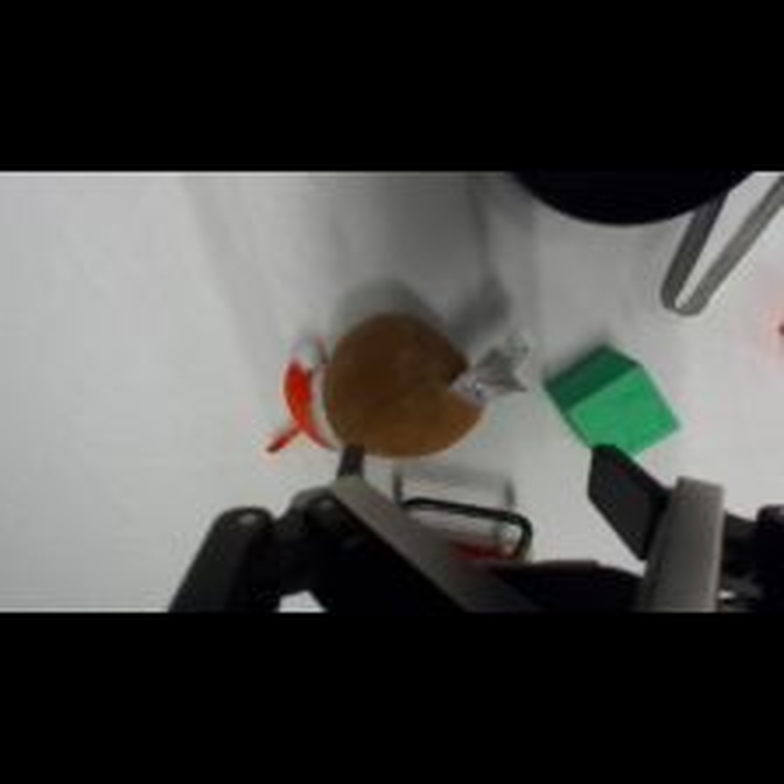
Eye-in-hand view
Prompt: Looking at the picture, what's the actual width of the green cube at (x=610, y=397)?
Response: 55 millimetres.

Prompt: How far is it from the potato at (x=400, y=383) over to the green cube at (x=610, y=397)?
Response: 142 millimetres.

Prompt: Let me know the length of the green cube at (x=610, y=397).
Response: 78 millimetres.

